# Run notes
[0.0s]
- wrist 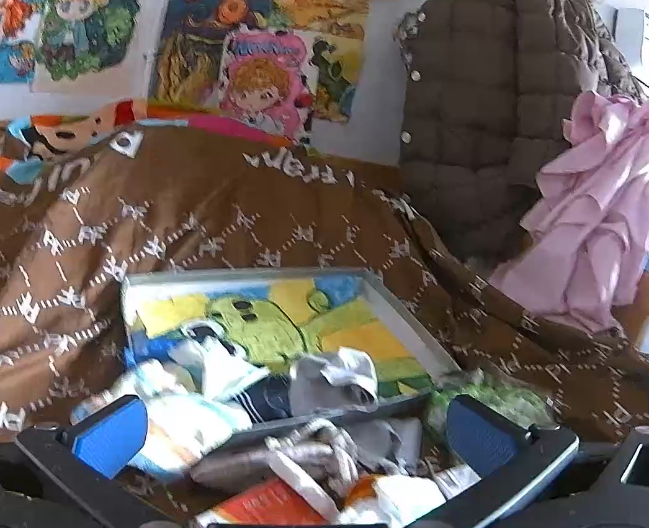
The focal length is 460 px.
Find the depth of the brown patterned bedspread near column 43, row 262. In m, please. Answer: around 0.450 metres
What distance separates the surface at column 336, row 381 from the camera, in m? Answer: around 0.451 metres
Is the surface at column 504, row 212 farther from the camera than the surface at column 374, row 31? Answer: no
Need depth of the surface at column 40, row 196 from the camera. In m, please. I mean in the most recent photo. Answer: around 0.625 metres
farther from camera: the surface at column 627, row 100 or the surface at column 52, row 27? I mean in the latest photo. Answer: the surface at column 52, row 27
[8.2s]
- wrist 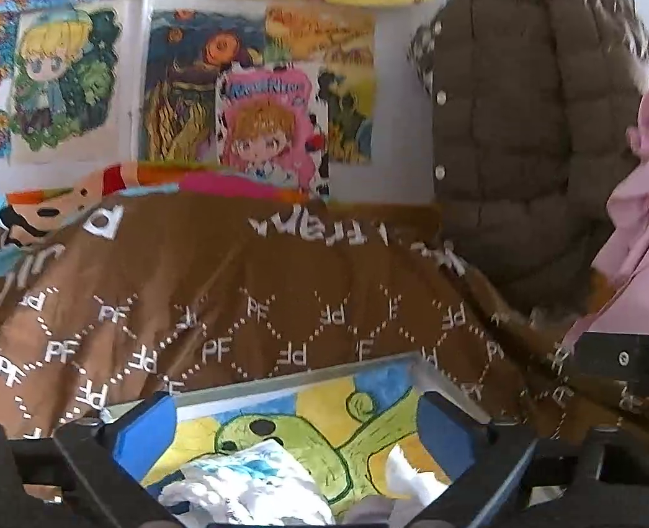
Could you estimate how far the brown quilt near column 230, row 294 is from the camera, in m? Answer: around 0.532 metres
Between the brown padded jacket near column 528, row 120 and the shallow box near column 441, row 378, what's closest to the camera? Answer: the shallow box
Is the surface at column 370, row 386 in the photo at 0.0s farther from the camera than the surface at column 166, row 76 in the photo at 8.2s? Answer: no
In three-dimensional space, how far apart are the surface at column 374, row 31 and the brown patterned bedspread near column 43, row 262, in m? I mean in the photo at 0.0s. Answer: around 1.016 metres
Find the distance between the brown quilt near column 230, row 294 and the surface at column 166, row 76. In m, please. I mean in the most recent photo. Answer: around 0.620 metres
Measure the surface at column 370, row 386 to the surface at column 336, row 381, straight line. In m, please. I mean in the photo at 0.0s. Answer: around 0.035 metres
